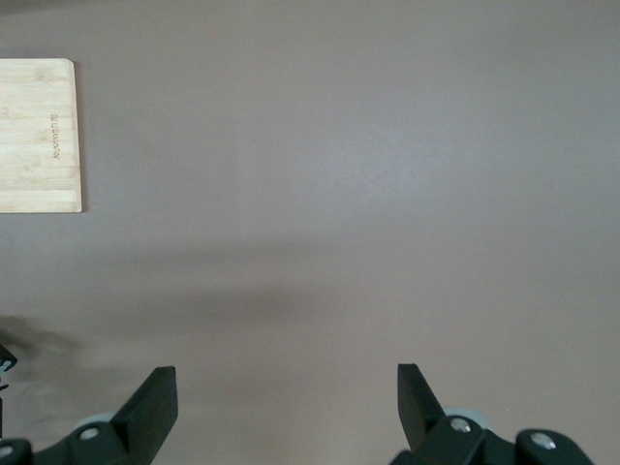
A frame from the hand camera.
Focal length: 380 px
What distance is the surface at (512, 144) from the camera at? Tell me briefly.
=> Maybe 58.6 cm.
does the camera sit more than 30 cm from the surface at (22, 272)
=> yes
Camera distance of the surface at (288, 392)? Answer in a sentence.
=> It's 62.3 cm away.
How far away does the surface at (555, 418) sit from the point where this was shot? Tell me briefly.
=> Maybe 61.4 cm.
please estimate depth for the surface at (201, 69)
Answer in a sentence.
=> It's 59.0 cm away.
Measure the straight-line distance from the surface at (288, 392) to the surface at (209, 232). Tell me briefly.
=> Approximately 29.7 cm.
What's the distance to the surface at (209, 232) from the camera position? Tell me briefly.
=> Roughly 60.8 cm.
